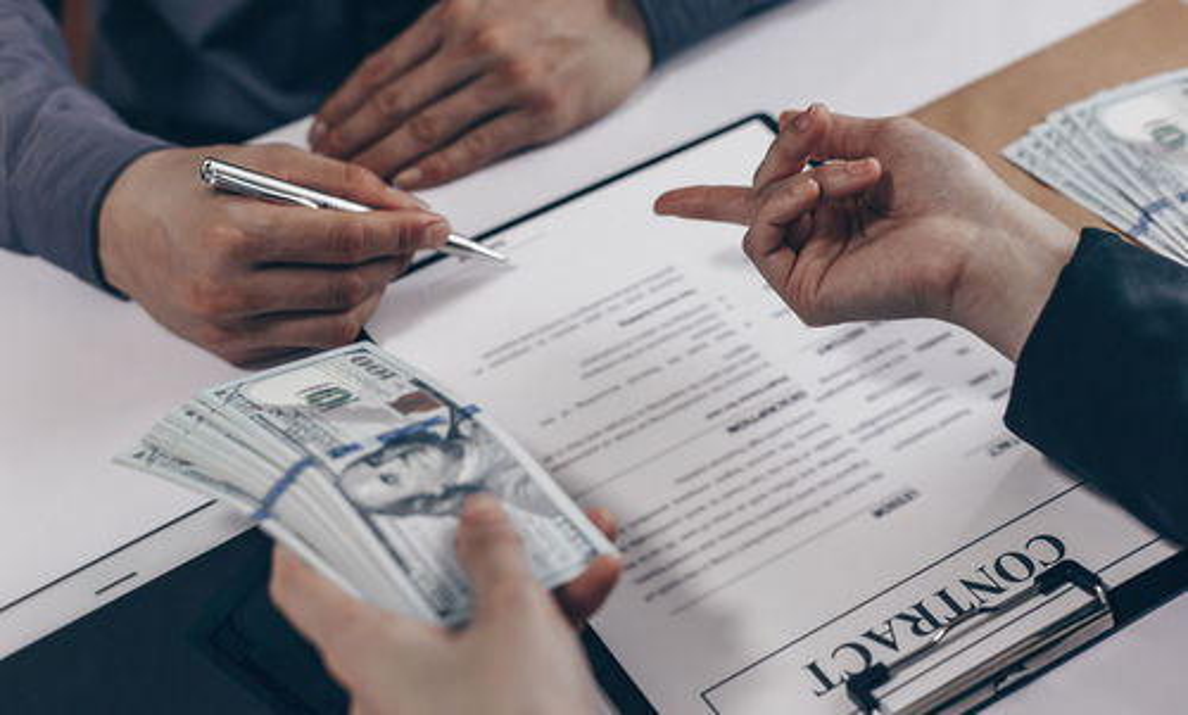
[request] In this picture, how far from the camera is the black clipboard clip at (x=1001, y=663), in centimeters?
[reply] about 47.3 cm
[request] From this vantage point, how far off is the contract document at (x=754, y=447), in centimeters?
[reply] about 53.4 cm
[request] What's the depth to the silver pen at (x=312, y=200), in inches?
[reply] about 22.6 in
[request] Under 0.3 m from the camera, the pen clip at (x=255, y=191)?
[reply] no
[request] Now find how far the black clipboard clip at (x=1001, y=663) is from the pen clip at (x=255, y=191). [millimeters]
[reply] about 307 mm
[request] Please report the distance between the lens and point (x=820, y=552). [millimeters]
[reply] about 504 mm
